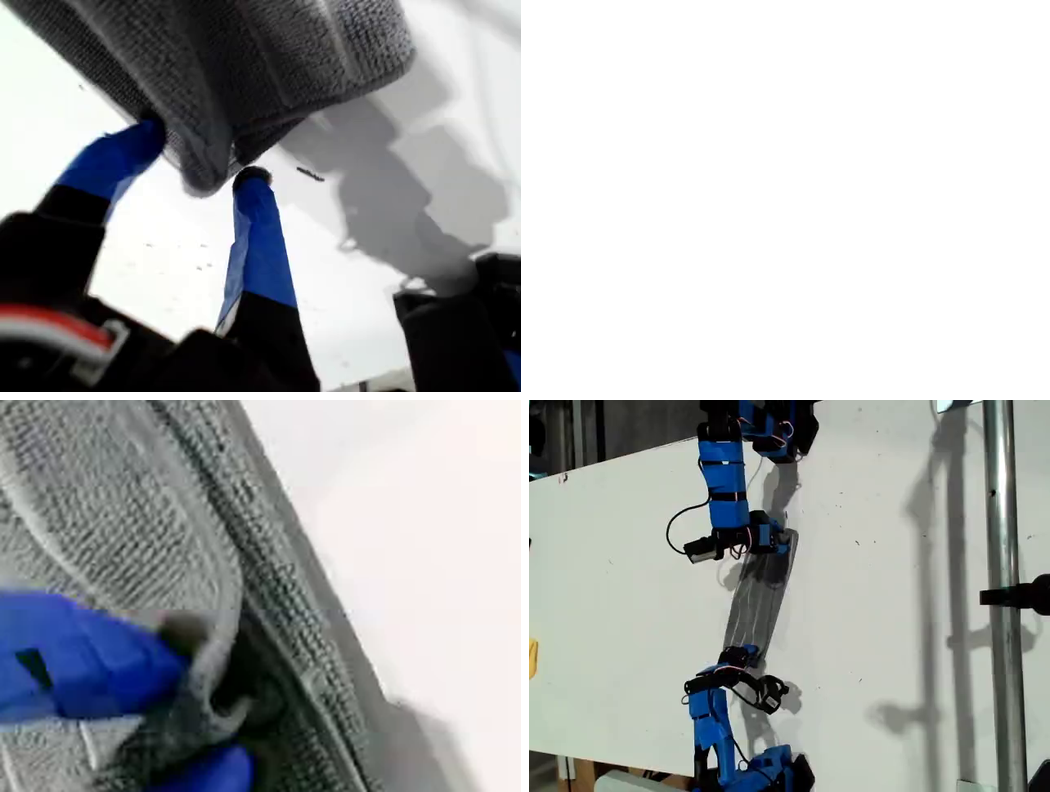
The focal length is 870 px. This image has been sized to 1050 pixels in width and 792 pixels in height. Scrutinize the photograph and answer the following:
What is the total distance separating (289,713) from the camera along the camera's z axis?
14.6 centimetres

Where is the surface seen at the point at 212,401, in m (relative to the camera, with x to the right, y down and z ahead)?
(-0.008, -0.033, 0.153)

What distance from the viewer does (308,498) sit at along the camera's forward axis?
0.15 metres

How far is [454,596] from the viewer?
14.1 cm

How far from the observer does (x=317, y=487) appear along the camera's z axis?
0.498 feet

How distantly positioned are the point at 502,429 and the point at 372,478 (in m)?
0.02

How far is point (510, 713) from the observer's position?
0.14 m

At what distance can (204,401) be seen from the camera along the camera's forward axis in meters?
0.15

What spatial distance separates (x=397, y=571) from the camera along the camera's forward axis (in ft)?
0.48

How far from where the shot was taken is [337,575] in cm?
15.2

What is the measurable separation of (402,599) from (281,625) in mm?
21

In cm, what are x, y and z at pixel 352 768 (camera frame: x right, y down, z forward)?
(1.6, 2.9, 14.5)

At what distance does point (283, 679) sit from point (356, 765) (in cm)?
2.0

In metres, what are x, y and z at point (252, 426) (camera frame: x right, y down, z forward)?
(-0.001, -0.030, 0.155)

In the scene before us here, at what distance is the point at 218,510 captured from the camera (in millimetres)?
150

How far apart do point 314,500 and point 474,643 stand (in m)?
0.04

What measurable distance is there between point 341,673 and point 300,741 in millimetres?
13
